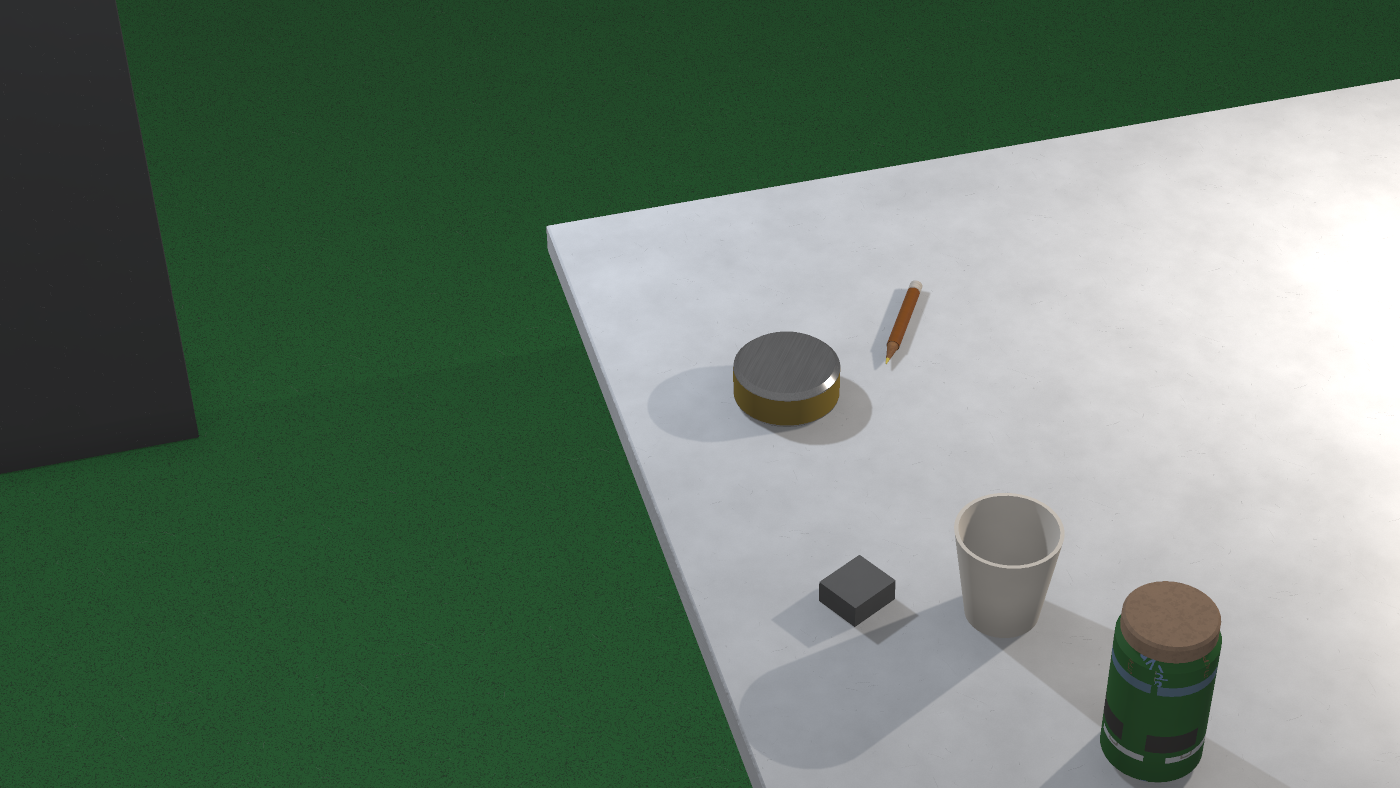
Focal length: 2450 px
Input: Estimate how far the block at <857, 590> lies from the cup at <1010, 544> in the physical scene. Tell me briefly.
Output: About 0.4 ft, straight-line.
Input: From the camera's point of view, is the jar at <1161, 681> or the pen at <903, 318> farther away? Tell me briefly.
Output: That would be the pen.
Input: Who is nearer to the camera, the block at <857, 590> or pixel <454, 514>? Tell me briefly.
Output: The block at <857, 590>.
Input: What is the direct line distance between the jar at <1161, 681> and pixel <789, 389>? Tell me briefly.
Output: They're about 1.5 ft apart.
